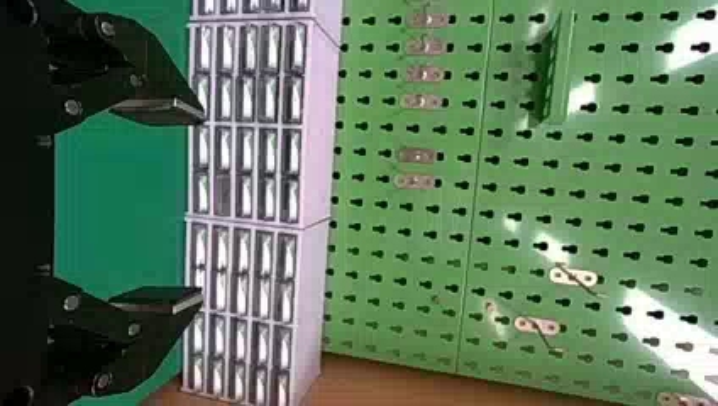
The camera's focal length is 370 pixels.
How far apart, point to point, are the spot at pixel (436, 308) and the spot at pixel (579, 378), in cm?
~28.7 cm

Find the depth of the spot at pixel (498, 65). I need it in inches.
~25.7 in

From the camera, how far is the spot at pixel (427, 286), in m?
~0.745 m

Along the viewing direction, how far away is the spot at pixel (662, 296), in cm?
~62.6 cm

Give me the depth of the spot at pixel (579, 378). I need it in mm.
~669 mm

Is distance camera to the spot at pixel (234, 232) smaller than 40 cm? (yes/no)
no

